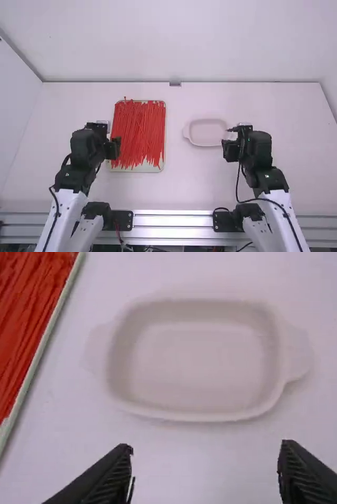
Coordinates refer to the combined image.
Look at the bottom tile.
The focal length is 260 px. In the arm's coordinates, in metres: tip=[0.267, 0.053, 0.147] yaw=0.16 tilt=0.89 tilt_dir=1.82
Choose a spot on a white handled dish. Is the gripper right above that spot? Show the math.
White handled dish: pixel (198, 364)
Spot straight below the gripper: (228, 471)
Gap right in the image ~ -0.031 m
Gap up in the image ~ 0.116 m
Image right, in the arm's axes = (cos(yaw), sin(yaw)) = (cos(0.16), sin(0.16)) = (0.987, 0.159)
Image up, in the arm's axes = (-sin(yaw), cos(yaw)) = (-0.159, 0.987)
Move = gap right * image right + gap up * image up = -0.031 * (0.987, 0.159) + 0.116 * (-0.159, 0.987) = (-0.049, 0.110) m
New position = tip + move = (0.267, 0.053) + (-0.049, 0.110) = (0.218, 0.163) m
Length of the move = sqrt((-0.049)**2 + 0.110**2) = 0.120 m
Lined up (within 0.02 m)? 0.120 >= 0.02, so no
